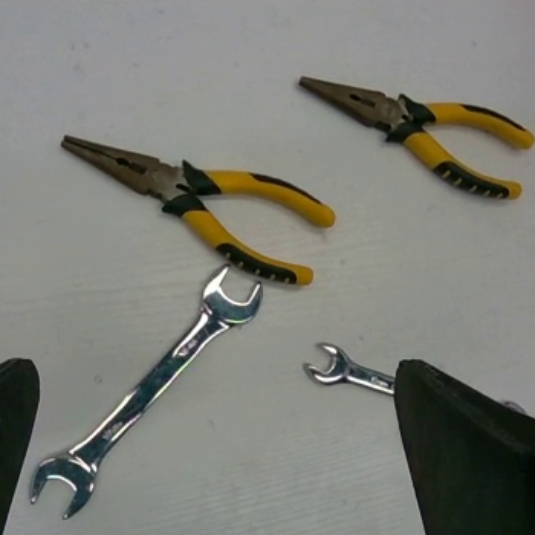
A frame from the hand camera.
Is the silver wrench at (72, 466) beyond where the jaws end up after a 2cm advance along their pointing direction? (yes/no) Yes.
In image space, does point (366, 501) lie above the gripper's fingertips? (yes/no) No.
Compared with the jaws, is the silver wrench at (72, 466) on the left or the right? left
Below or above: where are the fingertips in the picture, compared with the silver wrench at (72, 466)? Above.
